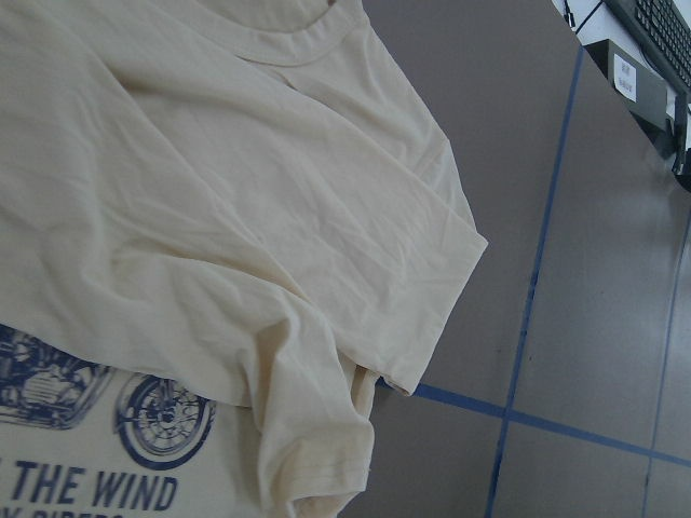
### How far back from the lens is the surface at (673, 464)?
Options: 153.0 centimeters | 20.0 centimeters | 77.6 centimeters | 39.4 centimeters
77.6 centimeters

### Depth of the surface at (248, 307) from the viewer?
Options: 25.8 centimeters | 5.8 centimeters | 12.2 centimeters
25.8 centimeters

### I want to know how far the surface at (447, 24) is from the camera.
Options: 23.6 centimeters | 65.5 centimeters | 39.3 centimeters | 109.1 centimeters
39.3 centimeters

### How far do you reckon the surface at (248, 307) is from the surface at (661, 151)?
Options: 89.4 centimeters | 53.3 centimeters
89.4 centimeters

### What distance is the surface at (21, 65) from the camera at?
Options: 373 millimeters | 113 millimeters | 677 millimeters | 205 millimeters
205 millimeters

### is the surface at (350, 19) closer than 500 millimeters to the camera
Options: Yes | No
Yes

